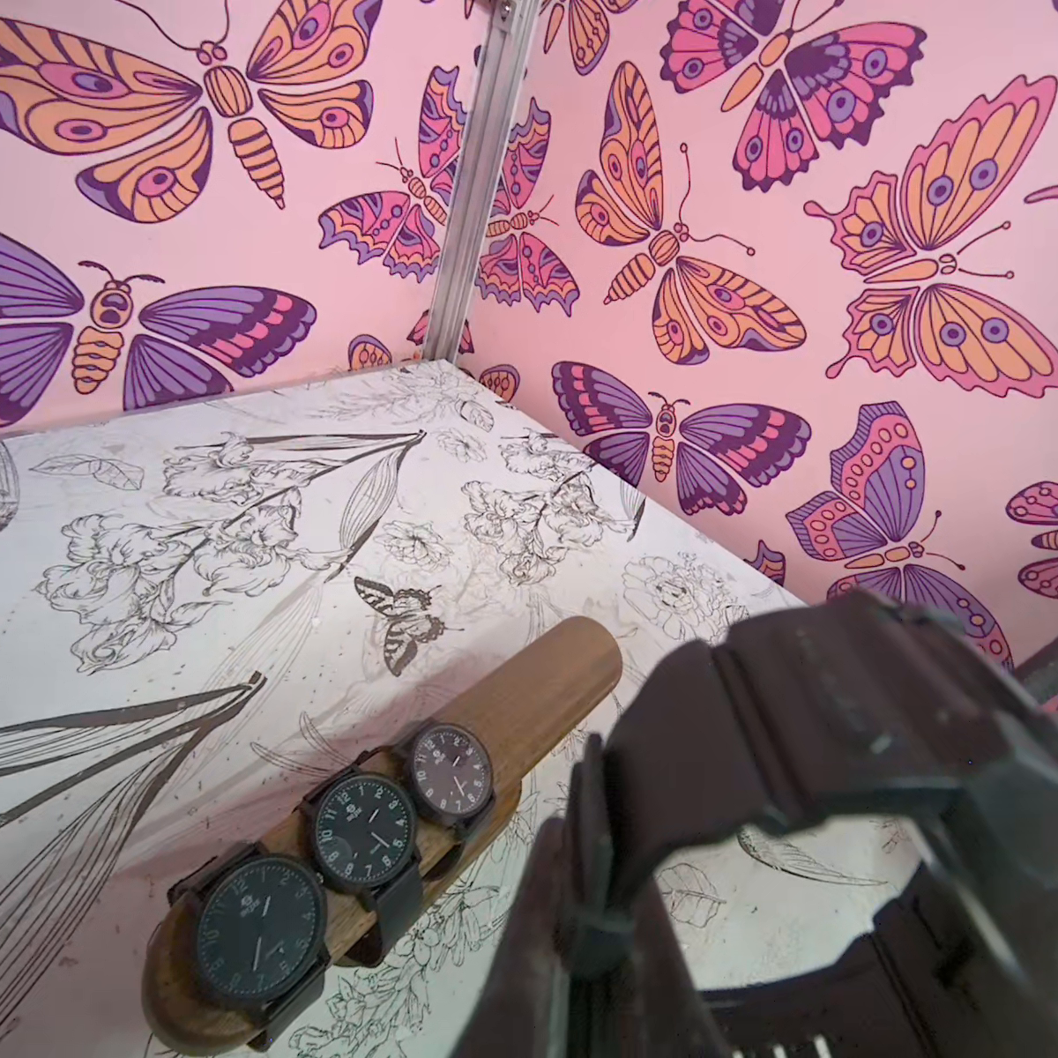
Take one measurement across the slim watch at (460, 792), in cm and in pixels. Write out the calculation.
Actual size ≈ 3.5 cm
Opposite edges: (415, 804), (494, 784)
Apparent size = √((494 - 415)² + (804 - 784)²) = 81 px
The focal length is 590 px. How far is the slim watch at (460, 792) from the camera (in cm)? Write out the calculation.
Distance from the camera = focal length · actual size / apparent size = 590 · 3.5 / 81 = 25.5 cm
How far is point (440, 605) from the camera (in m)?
0.46
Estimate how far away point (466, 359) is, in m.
0.85
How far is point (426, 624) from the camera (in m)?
0.44
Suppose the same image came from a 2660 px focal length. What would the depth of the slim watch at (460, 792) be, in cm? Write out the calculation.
Distance from the camera = focal length · actual size / apparent size = 2660 · 3.5 / 81 = 114.9 cm
